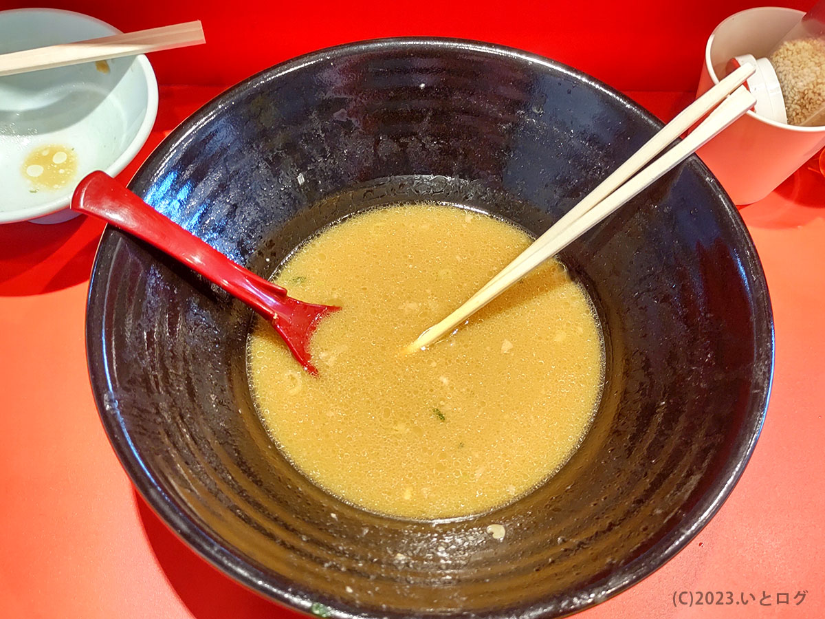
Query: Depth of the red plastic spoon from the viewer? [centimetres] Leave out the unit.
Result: 33.5
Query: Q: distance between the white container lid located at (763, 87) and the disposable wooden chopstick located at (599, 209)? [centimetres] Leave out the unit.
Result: 10.6
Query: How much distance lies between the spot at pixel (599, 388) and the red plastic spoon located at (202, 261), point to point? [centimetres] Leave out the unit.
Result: 16.8
